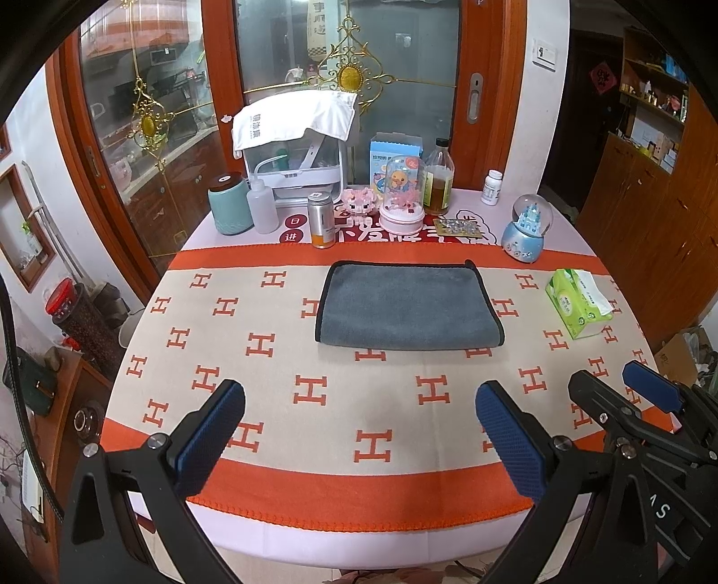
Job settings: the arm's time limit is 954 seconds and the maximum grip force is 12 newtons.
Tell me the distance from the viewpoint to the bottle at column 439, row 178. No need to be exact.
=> About 59 cm
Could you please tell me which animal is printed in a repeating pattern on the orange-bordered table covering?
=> The repeating pattern isn't an animal; it is made of orange letter H shapes.
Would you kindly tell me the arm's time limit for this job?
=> 954 seconds
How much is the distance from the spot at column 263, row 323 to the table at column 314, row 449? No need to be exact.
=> About 23 cm
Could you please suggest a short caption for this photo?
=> Robot grippers at a cluttered dining table
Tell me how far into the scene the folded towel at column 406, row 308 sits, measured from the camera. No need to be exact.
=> About 46 cm
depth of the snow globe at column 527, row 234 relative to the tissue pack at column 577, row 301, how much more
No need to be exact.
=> About 11 cm
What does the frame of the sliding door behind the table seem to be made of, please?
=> Reddish-brown wood
